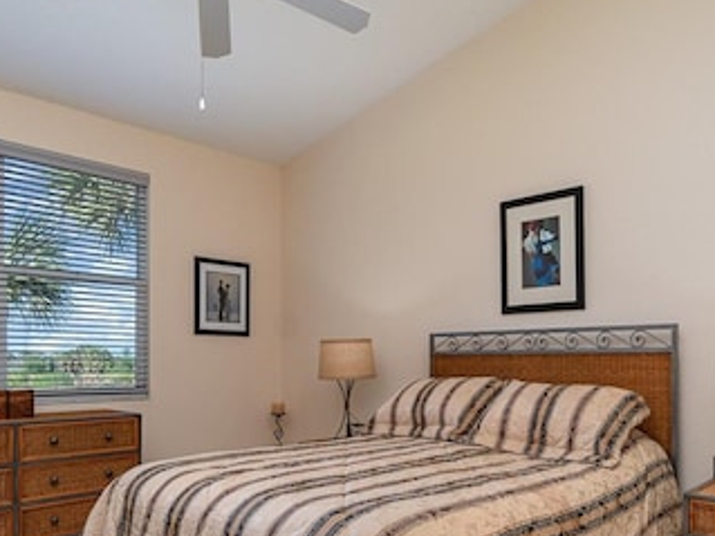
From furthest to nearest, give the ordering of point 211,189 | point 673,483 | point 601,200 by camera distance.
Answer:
point 211,189 → point 601,200 → point 673,483

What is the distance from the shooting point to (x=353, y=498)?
6.52 ft

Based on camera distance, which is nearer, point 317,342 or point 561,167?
point 561,167

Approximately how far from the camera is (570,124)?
148 inches

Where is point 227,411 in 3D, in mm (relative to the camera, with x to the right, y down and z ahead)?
(-1001, 1136, 5041)

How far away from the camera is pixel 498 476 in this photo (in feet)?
7.82

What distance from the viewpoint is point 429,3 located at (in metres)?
3.93

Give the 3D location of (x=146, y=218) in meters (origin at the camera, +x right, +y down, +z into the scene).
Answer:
(-1.47, -0.32, 4.79)

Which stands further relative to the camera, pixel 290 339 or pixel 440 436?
pixel 290 339

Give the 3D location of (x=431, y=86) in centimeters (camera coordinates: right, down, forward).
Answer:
(52, -120, 457)

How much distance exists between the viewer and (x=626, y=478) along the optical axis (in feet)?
8.50

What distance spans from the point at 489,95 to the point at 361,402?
231 cm

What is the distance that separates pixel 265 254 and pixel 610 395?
324cm

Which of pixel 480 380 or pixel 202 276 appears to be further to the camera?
pixel 202 276

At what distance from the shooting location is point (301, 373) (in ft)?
17.3

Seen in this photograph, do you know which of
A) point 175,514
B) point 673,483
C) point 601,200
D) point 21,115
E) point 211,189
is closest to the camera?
point 175,514

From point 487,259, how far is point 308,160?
6.54ft

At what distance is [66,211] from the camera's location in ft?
14.7

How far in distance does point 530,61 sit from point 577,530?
9.31ft

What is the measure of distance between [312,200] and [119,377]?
200cm

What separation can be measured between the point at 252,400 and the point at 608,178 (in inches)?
125

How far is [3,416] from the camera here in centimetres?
374

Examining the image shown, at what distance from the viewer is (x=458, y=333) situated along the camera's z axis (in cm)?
417
